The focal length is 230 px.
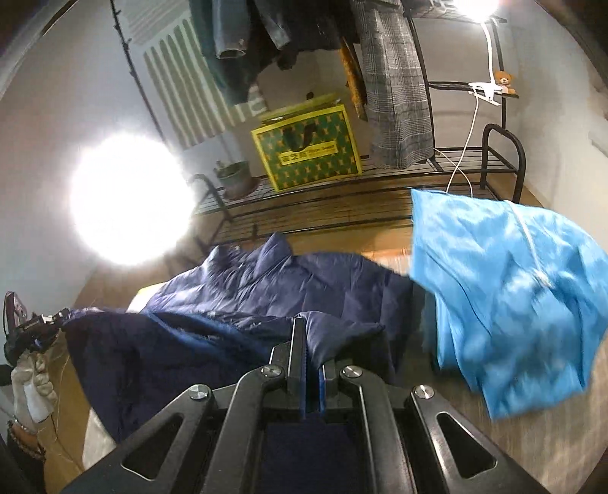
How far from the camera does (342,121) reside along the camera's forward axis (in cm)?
64.4

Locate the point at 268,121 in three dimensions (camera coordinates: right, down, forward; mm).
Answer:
(-124, -479, 702)

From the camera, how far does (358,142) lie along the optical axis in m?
0.720

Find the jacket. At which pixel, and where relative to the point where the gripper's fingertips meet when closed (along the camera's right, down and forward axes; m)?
(274, 289), offset (-0.052, 0.010, 0.257)

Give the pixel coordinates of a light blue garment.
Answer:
(502,289)

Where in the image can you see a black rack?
(502, 152)

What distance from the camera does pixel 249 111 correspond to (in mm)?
713

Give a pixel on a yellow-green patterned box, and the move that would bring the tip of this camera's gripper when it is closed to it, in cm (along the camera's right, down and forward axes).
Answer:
(308,148), offset (1.1, -41.4, 59.9)

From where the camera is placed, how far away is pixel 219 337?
0.173 metres

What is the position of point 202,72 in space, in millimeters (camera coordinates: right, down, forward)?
(-370, -683, 586)

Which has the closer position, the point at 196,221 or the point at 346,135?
the point at 346,135

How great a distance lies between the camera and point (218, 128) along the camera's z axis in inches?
30.19

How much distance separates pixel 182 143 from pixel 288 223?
62.5 centimetres

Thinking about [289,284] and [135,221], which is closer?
[289,284]

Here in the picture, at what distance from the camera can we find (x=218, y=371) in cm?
16.2

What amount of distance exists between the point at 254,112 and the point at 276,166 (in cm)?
22.7

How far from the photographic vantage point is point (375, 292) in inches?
12.10

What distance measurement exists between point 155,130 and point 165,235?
603 mm

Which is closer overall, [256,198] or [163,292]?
[163,292]

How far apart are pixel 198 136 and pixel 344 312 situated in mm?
900

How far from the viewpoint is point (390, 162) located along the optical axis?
585 mm
